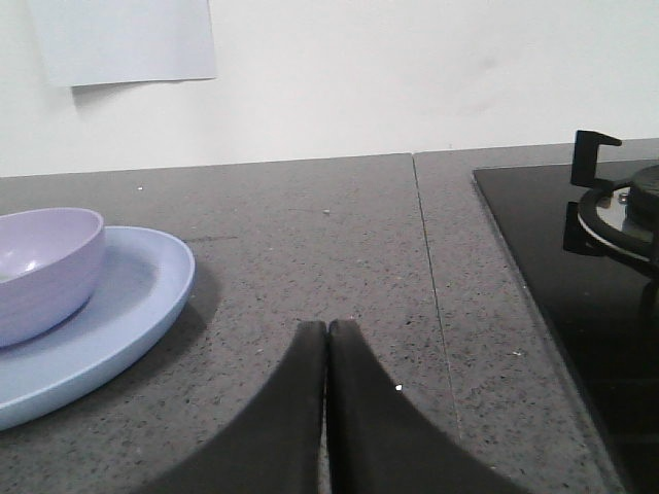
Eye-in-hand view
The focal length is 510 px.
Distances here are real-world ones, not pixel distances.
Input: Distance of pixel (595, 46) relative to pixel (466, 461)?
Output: 62.9 cm
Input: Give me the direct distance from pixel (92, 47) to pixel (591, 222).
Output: 57.9 cm
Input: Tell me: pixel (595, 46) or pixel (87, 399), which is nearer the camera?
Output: Pixel (87, 399)
